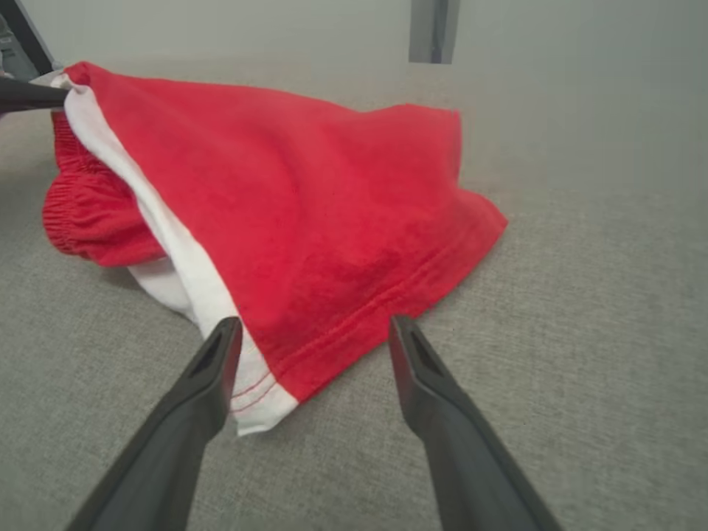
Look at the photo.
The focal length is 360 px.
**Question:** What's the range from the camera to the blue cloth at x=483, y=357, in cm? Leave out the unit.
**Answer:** Not found

**Question:** Can you see a red cloth?
**Answer:** Yep

